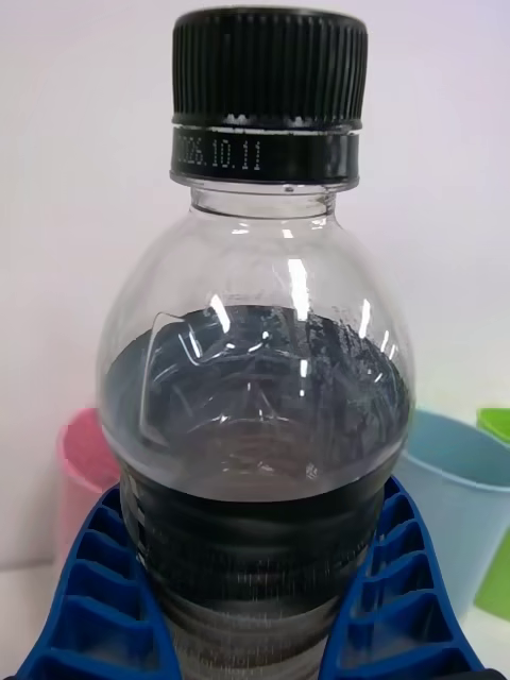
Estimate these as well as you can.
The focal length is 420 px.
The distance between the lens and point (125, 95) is 35.3 cm.
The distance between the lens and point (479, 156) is 50.7 cm.
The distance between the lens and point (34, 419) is 41.7 cm.
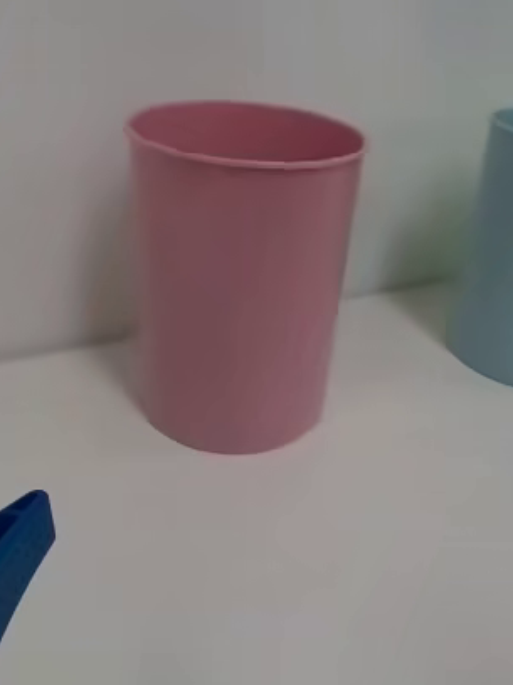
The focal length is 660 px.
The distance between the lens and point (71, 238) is 56.8 cm.
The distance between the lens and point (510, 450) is 51.6 cm.
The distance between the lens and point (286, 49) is 55.5 cm.
